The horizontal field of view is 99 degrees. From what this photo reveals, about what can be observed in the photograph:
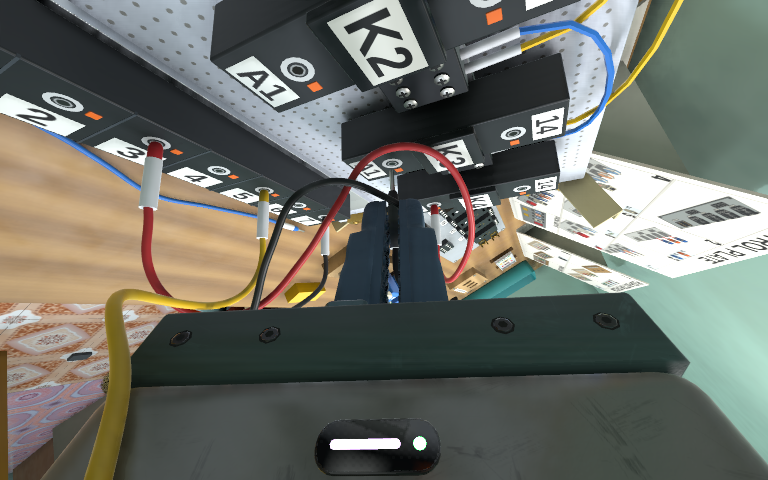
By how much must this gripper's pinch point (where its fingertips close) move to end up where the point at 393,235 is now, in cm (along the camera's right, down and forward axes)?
(0.0, 0.9, -0.1)

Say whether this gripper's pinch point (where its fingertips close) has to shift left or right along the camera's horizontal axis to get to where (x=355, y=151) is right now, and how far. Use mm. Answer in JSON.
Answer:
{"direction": "left", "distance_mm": 19}

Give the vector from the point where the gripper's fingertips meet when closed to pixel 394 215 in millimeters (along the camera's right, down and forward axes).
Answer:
(0, -1, 1)

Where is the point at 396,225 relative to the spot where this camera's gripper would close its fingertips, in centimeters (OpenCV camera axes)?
(0.1, 0.4, 0.0)

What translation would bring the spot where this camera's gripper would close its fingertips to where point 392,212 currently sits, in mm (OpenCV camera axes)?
(-1, -3, 1)

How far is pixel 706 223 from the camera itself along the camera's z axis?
35.2cm

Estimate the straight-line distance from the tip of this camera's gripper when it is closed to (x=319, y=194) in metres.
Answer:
0.087

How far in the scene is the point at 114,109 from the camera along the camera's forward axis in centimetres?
12.3

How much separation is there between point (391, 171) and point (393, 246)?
40 mm

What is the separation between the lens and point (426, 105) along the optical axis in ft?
0.505

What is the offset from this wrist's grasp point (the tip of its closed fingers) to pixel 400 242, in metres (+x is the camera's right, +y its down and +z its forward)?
(0.001, 0.012, -0.038)

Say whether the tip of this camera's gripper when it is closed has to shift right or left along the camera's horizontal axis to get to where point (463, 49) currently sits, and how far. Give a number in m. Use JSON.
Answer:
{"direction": "right", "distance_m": 0.025}

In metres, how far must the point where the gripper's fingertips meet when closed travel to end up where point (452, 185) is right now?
0.076

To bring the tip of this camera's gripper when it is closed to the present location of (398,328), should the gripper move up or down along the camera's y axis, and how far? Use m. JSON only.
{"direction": "down", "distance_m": 0.030}

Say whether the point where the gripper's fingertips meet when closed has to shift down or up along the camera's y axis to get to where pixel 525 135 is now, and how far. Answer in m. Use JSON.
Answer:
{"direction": "up", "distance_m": 0.037}

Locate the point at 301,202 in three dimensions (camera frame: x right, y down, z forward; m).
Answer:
(-0.056, -0.026, 0.226)

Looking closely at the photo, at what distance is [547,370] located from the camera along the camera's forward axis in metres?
0.060

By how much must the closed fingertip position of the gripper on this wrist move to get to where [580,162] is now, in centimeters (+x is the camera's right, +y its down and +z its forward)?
(13.9, -4.6, 7.9)
